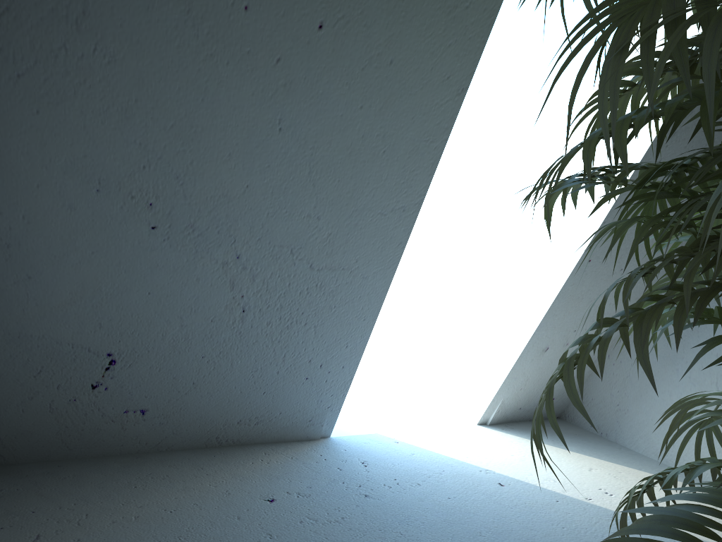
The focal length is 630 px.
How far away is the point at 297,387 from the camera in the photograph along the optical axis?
215 cm

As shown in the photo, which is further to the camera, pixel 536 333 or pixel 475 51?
pixel 536 333

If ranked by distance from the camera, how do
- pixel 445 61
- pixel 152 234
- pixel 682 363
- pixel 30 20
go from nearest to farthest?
pixel 30 20
pixel 445 61
pixel 152 234
pixel 682 363

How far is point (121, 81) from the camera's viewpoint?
1300 mm

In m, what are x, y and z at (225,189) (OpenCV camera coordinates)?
(-0.33, -0.20, 1.55)

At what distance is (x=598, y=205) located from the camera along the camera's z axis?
2.64 feet

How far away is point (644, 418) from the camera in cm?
239

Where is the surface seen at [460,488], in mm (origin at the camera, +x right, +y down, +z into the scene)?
(318, 691, 1993)

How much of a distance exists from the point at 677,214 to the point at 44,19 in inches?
45.3

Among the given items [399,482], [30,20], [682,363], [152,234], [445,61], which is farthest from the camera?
[682,363]

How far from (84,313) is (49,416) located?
1.48 feet

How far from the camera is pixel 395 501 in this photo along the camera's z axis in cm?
187

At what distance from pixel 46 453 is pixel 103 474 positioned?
8.7 inches

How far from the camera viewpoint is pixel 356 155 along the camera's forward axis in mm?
1585

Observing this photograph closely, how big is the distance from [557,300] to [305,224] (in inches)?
40.9

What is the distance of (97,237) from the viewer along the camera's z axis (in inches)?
60.4

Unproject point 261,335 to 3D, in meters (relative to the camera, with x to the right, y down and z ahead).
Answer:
(-0.31, 0.20, 1.93)

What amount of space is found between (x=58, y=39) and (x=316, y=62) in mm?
520

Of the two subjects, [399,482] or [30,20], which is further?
[399,482]

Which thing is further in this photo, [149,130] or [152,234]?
[152,234]

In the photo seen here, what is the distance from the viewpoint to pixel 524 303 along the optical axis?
7.83ft

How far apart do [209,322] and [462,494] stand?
940mm

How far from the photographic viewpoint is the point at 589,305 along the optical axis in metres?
2.31
